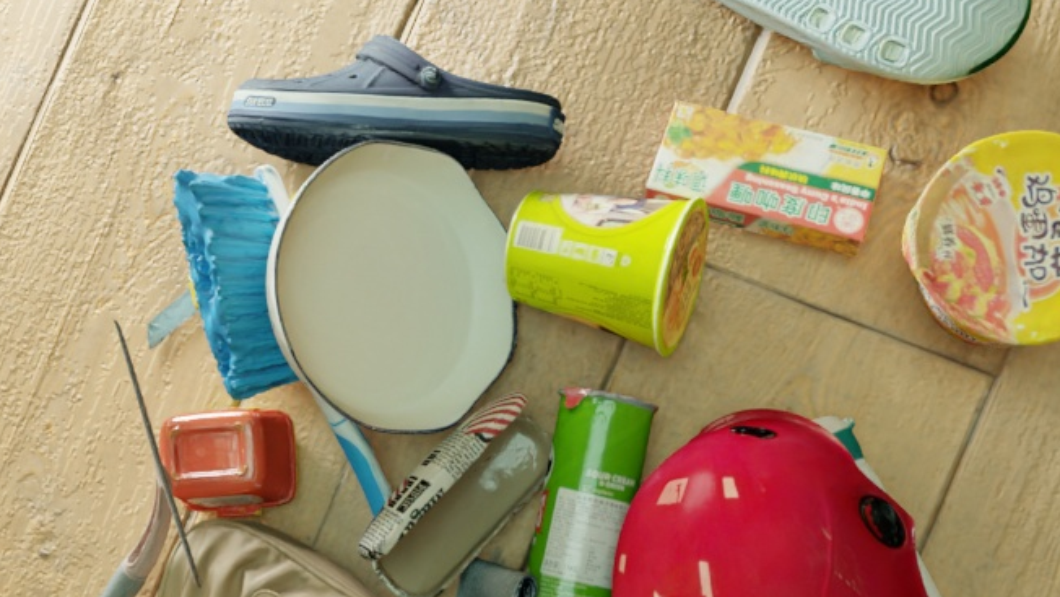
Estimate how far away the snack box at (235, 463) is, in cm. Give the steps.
Edges: (160, 457), (296, 457)
Real span ≈ 10.0 cm
Apparent span = 296 − 160 = 136 px
Focal length ≈ 1490 px
Distance from the camera = focal length × real span ÷ apparent span = 1490 × 10.0 ÷ 136 = 109.6 cm
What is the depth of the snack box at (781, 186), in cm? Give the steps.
Edges: (657, 149), (873, 205)
Real span ≈ 15.9 cm
Apparent span = √((873 − 657)² + (205 − 149)²) = 223 px
Distance from the camera = focal length × real span ÷ apparent span = 1490 × 15.9 ÷ 223 = 106.2 cm
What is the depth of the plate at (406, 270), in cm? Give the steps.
Edges: (387, 141), (387, 434)
Real span ≈ 20.5 cm
Apparent span = 434 − 141 = 293 px
Distance from the camera = focal length × real span ÷ apparent span = 1490 × 20.5 ÷ 293 = 104.2 cm
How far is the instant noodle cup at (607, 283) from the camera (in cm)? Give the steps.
Edges: (505, 271), (703, 271)
Real span ≈ 13.9 cm
Apparent span = 703 − 505 = 198 px
Distance from the camera = focal length × real span ÷ apparent span = 1490 × 13.9 ÷ 198 = 104.6 cm
